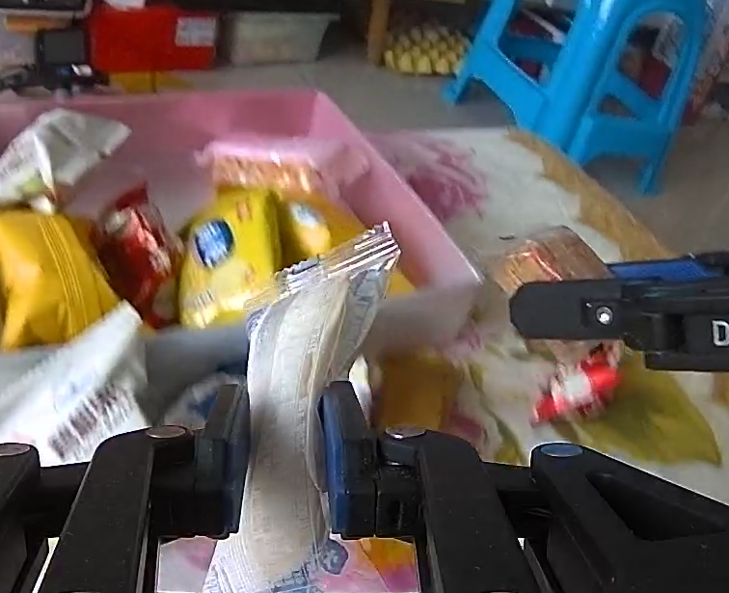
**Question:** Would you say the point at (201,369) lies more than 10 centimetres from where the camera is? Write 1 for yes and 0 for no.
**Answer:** 1

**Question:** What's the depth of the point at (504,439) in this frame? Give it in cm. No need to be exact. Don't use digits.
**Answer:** Thirty-five centimetres.

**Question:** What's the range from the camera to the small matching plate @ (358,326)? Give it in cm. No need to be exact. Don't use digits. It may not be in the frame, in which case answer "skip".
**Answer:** skip

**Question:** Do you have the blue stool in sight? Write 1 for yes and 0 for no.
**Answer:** 1

